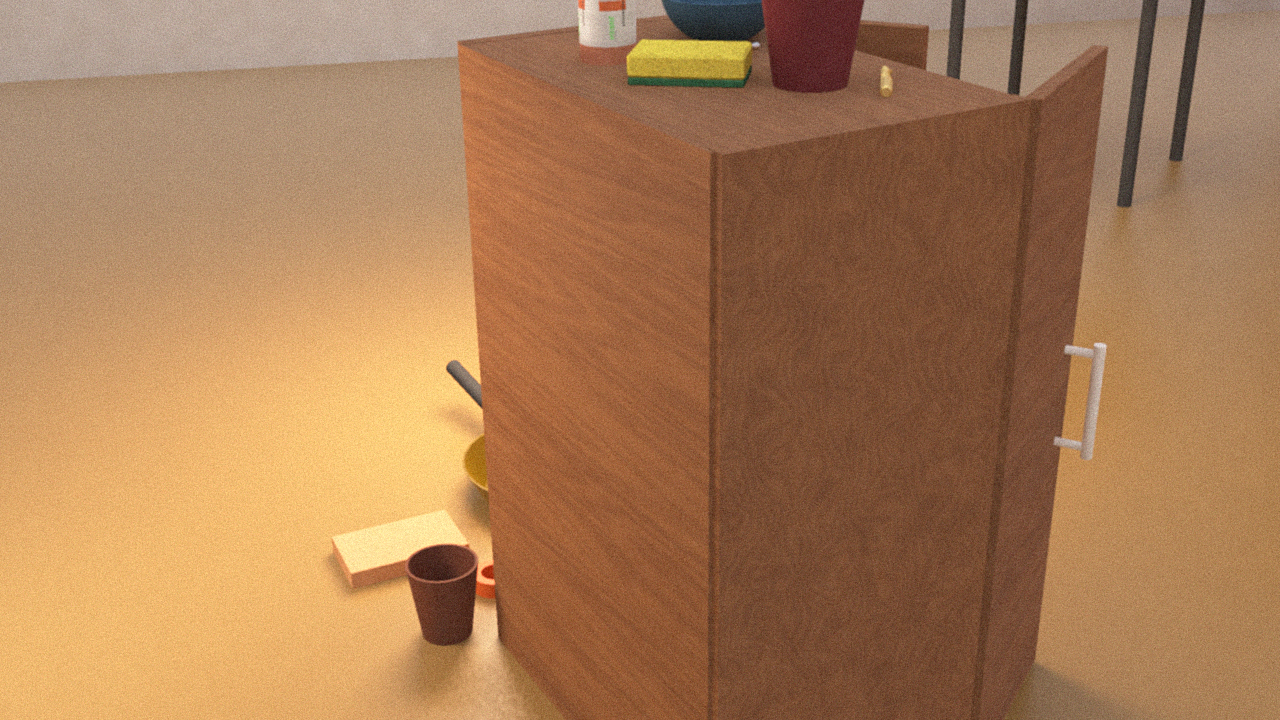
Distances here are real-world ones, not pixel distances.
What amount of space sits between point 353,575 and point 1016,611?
73.2 cm

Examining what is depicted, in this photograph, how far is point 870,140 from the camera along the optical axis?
975 millimetres

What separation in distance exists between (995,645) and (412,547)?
0.697 metres

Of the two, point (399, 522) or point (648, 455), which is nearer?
point (648, 455)

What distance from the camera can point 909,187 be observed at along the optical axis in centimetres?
100.8

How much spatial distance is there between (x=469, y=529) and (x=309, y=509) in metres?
0.214

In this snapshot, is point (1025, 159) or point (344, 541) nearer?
point (1025, 159)

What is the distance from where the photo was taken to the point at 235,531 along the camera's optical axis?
1728mm

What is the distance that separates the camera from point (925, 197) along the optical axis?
3.344 ft

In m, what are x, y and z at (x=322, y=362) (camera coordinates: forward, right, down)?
(2.187, -0.492, 0.004)

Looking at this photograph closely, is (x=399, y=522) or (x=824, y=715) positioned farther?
(x=399, y=522)

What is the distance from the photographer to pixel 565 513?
1.275m

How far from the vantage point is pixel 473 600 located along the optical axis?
1504 millimetres

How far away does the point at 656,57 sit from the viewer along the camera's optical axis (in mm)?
1086

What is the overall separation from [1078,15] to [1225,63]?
681 mm

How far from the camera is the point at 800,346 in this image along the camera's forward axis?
1.009m

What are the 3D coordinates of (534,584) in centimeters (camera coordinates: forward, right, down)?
(138.4, -10.3, 22.0)
